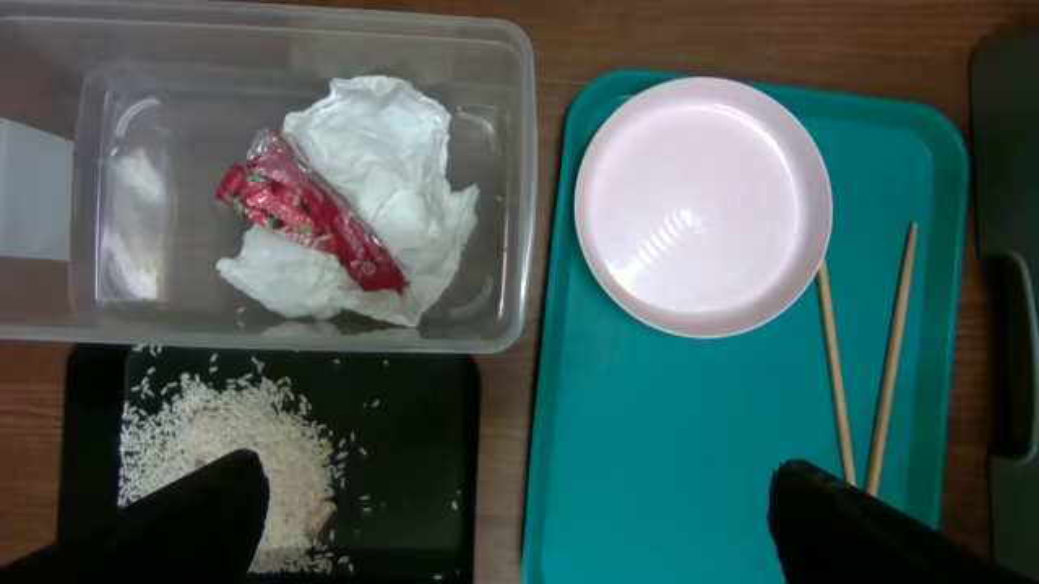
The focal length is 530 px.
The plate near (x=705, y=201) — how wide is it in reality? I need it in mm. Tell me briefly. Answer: The plate near (x=705, y=201) measures 187mm across.
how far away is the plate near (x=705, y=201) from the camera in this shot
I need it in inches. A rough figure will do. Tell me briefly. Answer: The camera sees the plate near (x=705, y=201) at a depth of 15in.
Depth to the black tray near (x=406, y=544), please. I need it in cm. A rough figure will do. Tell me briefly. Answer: In this image, the depth of the black tray near (x=406, y=544) is roughly 38cm.
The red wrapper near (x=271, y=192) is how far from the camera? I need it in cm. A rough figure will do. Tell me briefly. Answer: From the lens, the red wrapper near (x=271, y=192) is about 35cm away.
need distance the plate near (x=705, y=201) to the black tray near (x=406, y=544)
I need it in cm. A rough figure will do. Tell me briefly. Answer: distance from the plate near (x=705, y=201) to the black tray near (x=406, y=544) is roughly 33cm
